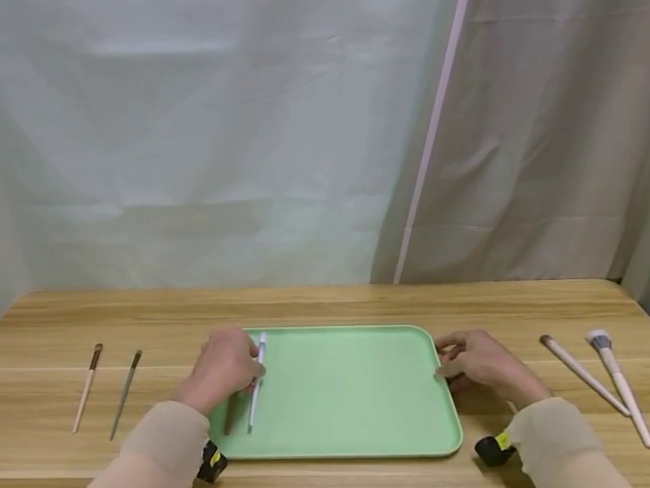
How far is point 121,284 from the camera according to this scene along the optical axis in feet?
2.56

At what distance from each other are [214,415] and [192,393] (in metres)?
0.14

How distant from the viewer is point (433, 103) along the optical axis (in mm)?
616

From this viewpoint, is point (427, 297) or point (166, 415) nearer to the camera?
point (166, 415)

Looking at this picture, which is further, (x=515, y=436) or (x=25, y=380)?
(x=25, y=380)

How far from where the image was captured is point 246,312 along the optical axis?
2.435ft

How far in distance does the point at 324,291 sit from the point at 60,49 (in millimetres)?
521

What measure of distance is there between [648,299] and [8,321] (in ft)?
3.26

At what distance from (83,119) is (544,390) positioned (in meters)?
0.66

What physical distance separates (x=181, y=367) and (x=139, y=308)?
0.16 m

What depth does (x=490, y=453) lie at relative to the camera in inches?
20.01

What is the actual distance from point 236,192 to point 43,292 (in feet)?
1.27

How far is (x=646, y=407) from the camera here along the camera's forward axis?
1.933 feet

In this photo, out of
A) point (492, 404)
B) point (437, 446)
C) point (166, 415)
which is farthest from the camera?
point (492, 404)

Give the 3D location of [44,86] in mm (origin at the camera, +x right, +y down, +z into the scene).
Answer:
(-351, -218, 588)

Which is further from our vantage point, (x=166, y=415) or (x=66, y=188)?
(x=66, y=188)

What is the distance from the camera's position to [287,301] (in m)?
0.77

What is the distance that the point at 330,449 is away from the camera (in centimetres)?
52.6

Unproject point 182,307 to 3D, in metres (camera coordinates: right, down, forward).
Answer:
(-0.230, 0.114, 0.745)

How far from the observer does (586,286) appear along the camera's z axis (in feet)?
2.64

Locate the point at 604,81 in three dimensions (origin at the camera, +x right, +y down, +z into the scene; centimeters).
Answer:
(35.6, -22.8, 65.1)

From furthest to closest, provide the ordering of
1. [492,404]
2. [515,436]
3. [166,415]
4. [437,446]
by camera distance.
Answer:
[492,404], [437,446], [515,436], [166,415]

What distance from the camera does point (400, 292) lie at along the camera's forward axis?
0.79 metres
